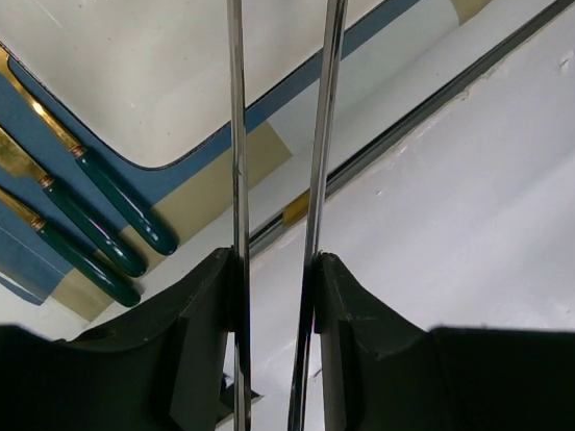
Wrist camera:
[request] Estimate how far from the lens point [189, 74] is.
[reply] ~22.2 centimeters
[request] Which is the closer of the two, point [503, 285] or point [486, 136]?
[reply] Point [486, 136]
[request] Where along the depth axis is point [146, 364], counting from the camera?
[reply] ~6.5 centimeters
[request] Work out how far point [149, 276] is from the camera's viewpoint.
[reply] ~28.3 centimeters
